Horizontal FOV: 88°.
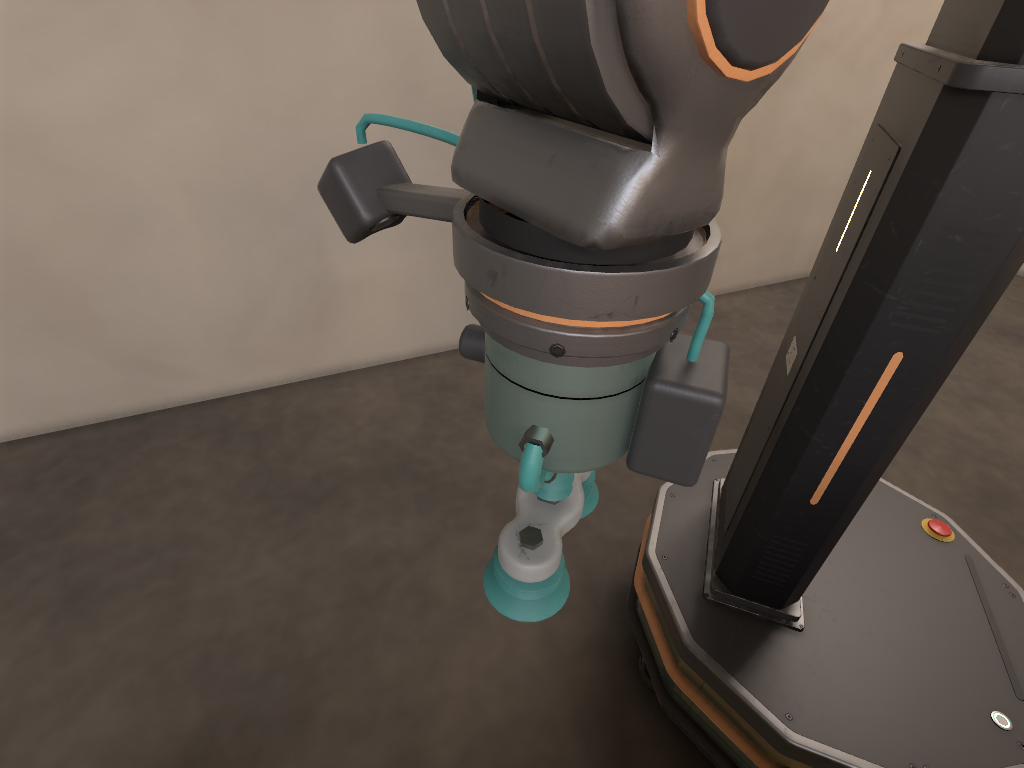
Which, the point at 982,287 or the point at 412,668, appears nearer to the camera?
the point at 982,287

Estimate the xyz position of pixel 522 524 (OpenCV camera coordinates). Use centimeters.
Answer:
(0.4, 5.1, 19.2)

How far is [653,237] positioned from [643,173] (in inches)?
0.59

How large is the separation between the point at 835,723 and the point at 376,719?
0.655 meters

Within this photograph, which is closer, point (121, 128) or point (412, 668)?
point (412, 668)

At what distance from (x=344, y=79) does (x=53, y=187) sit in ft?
2.053

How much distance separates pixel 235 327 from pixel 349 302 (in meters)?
0.294

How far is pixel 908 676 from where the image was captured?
0.688 metres

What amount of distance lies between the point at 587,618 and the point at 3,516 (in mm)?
1240

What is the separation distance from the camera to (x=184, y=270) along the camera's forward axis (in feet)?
4.109

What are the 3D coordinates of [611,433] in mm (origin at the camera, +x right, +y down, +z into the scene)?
(29, 15, 156)

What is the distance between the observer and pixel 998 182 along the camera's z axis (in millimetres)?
399

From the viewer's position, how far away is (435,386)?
1552 mm

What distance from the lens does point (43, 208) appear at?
1.079m

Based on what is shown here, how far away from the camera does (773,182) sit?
1882 millimetres

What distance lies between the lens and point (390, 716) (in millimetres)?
855

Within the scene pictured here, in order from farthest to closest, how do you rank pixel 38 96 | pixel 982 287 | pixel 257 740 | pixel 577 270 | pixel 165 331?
1. pixel 165 331
2. pixel 38 96
3. pixel 257 740
4. pixel 982 287
5. pixel 577 270

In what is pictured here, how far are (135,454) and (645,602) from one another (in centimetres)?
122.1

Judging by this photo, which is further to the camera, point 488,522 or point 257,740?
point 488,522

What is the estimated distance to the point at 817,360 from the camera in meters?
0.545

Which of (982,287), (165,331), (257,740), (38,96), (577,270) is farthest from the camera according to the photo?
(165,331)

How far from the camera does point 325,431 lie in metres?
1.380

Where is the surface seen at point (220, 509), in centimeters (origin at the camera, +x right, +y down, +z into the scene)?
(-64.1, 27.6, 116.7)
